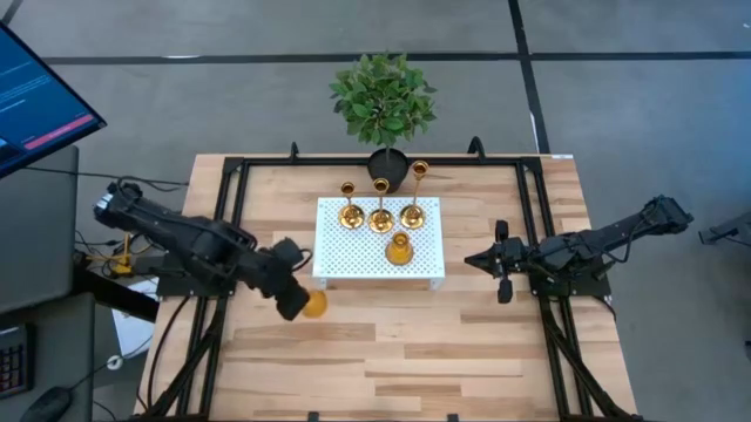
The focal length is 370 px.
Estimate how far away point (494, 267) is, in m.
0.831
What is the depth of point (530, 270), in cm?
82.9
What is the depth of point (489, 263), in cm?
84.8
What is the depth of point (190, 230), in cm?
60.3
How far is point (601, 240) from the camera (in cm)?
81.2
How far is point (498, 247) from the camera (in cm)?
86.0
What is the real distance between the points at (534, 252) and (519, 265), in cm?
8.0
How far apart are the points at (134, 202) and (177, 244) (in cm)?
13.8
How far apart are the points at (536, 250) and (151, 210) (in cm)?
77.4
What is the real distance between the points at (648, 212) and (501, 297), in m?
0.372
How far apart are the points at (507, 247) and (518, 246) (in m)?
0.022
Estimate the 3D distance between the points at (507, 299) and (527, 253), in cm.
11.1
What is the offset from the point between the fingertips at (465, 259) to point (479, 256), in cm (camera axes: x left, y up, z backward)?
-2.9, 1.0, 1.5
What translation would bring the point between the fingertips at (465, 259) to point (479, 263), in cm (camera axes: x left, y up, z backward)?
-2.7, -0.5, 2.3
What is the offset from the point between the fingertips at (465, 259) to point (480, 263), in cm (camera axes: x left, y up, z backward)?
-2.9, -0.5, 2.5
